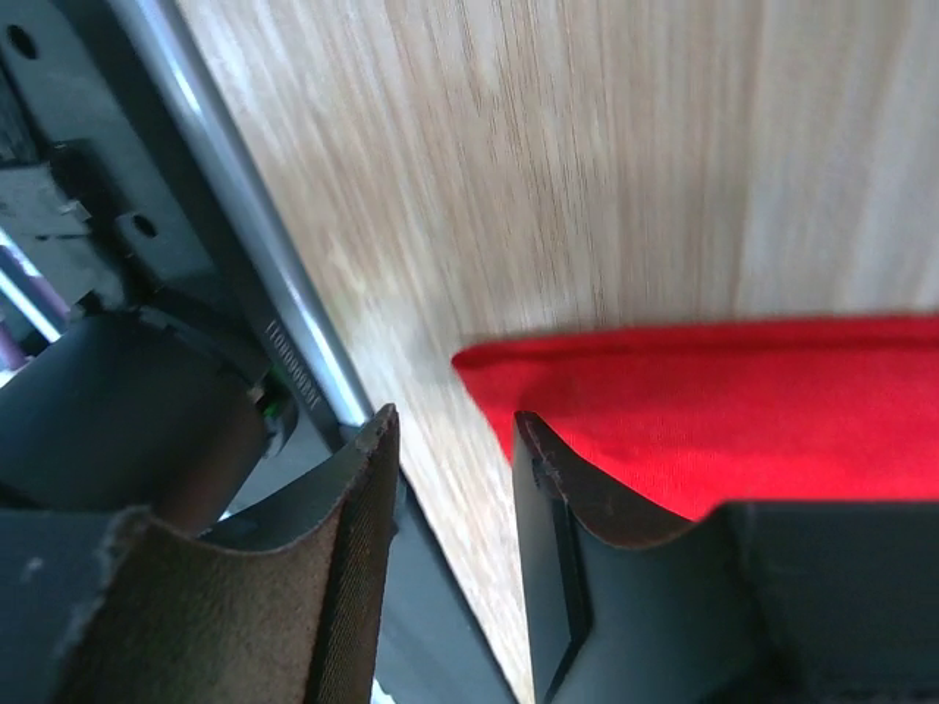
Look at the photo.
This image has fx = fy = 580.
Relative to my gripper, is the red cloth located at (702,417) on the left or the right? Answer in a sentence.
Aligning the TCP with the red cloth located at (702,417) requires a shift to the right.
